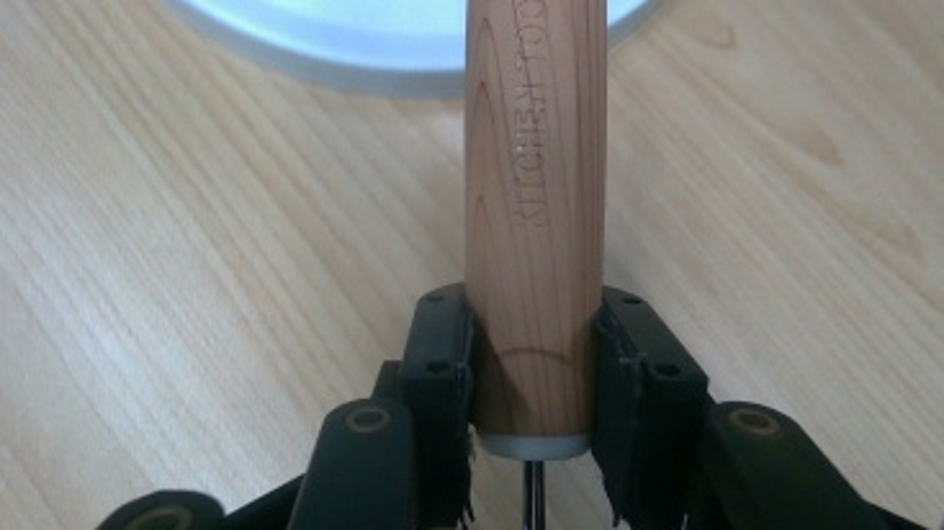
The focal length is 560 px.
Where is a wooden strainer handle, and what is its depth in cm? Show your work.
Location: (538, 194)
Endpoints: (466, 230), (603, 230)
Apparent size = 603 - 466 = 137 px
Actual size ~ 2.3 cm
Depth = focal length * actual size / apparent size = 560 * 2.3 / 137 = 9.4 cm
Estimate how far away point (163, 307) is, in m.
0.14
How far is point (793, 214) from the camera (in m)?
0.17
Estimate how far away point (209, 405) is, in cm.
14.1
